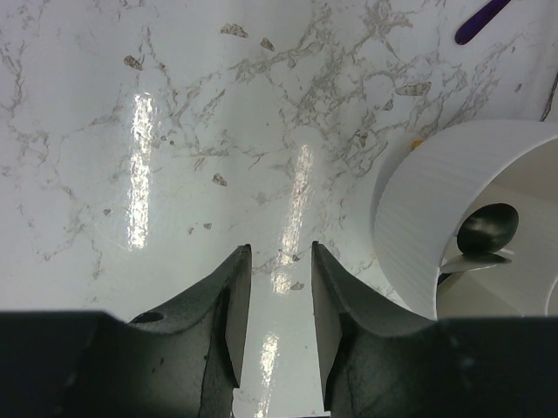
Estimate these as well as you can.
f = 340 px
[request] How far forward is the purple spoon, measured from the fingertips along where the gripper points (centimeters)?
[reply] 16.6 centimetres
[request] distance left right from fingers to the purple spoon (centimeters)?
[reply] 13.8 centimetres to the right
